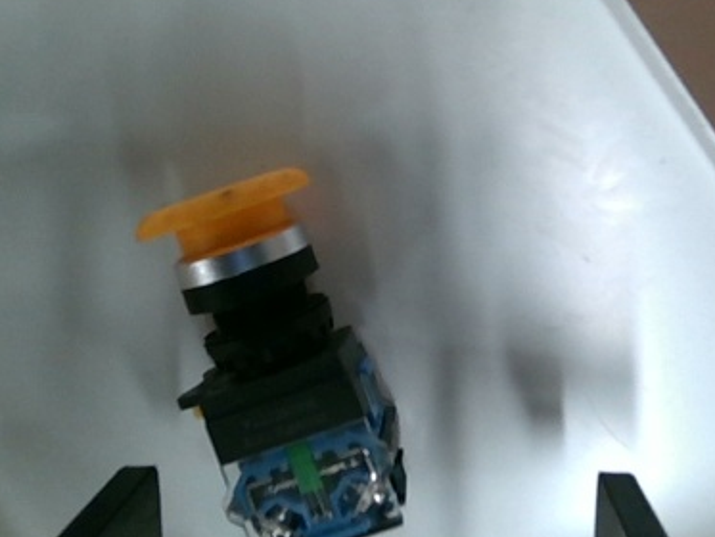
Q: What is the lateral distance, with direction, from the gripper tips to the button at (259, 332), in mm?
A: 27 mm left
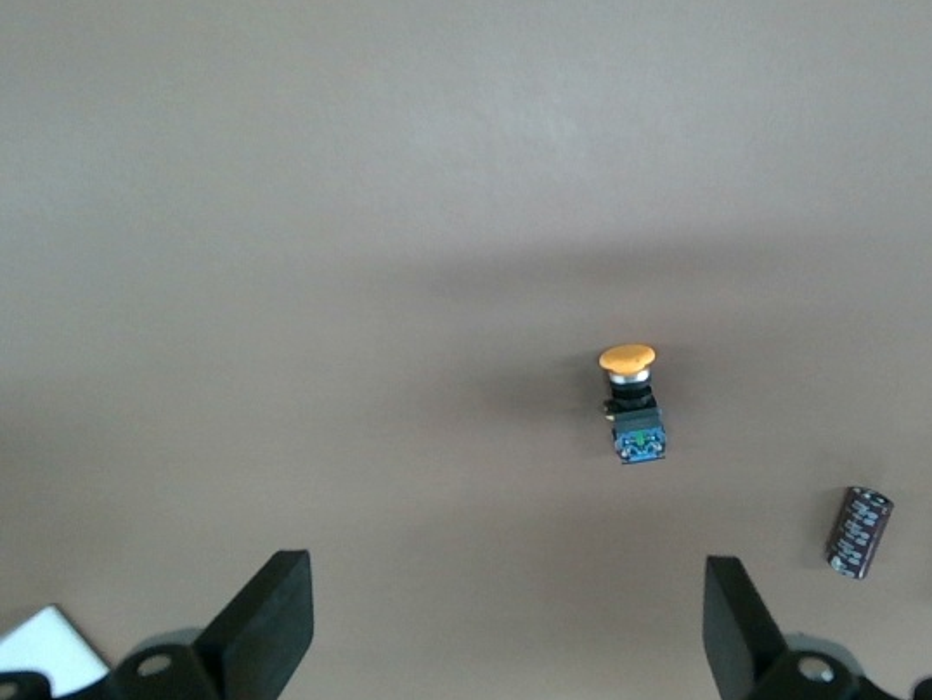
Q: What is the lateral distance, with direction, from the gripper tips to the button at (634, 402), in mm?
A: 67 mm right
